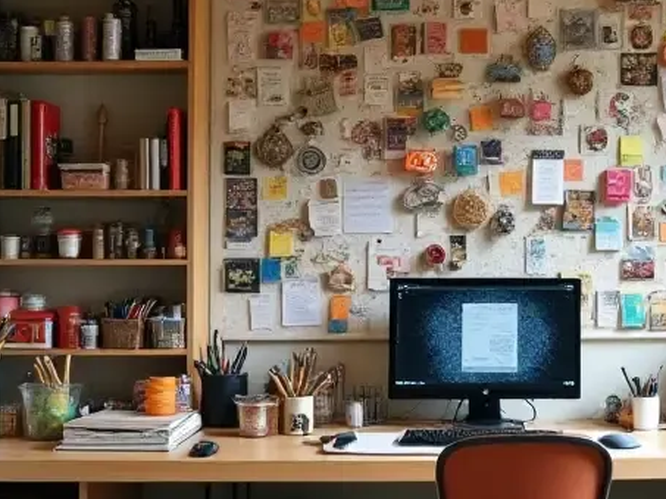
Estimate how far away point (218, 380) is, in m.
3.75
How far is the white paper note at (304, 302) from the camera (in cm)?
393.9
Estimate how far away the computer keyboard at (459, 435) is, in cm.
349.2
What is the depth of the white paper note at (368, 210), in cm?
393.9
